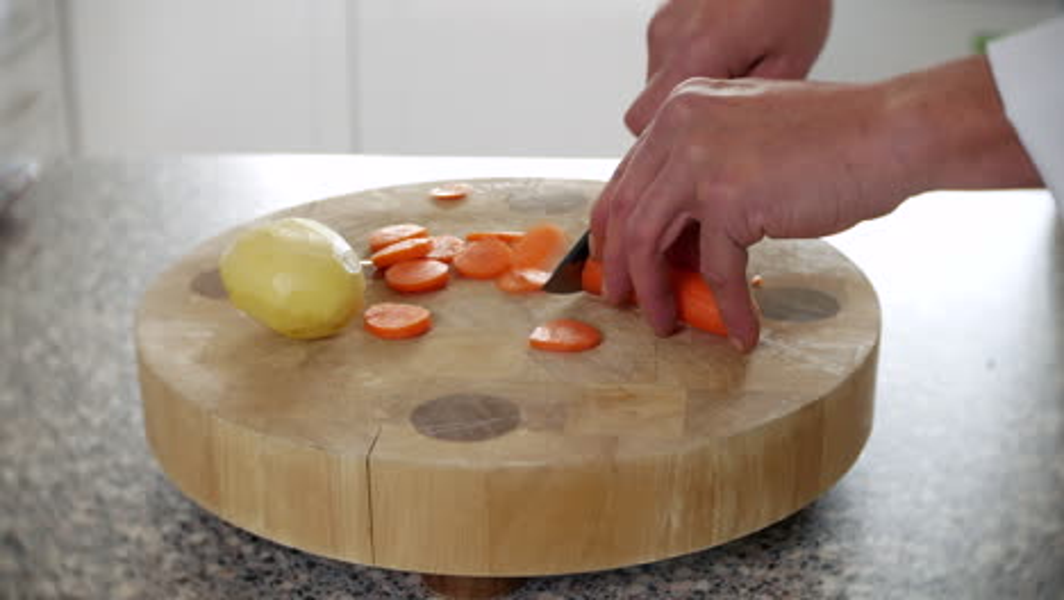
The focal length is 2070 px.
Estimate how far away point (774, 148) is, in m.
1.042
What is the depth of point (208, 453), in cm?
108.4
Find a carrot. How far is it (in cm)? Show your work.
Pixel: (685, 296)
Endpoints: (585, 269), (719, 310)
Size in the image = √((719 − 585)² + (310 − 269)²) = 140 px
True size ≈ 8.0 cm
Depth = focal length × true size ÷ size in the image = 2070 × 8.0 ÷ 140 = 118.3 cm
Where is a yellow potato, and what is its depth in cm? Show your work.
Pixel: (294, 278)
Endpoints: (223, 253), (360, 298)
Size in the image = √((360 − 223)² + (298 − 253)²) = 144 px
True size ≈ 8.1 cm
Depth = focal length × true size ÷ size in the image = 2070 × 8.1 ÷ 144 = 116.4 cm
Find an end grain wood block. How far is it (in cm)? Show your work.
Pixel: (505, 405)
Endpoints: (144, 405), (867, 405)
Size in the image = 867 − 144 = 723 px
True size ≈ 37.9 cm
Depth = focal length × true size ÷ size in the image = 2070 × 37.9 ÷ 723 = 108.5 cm
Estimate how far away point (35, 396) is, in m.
1.274
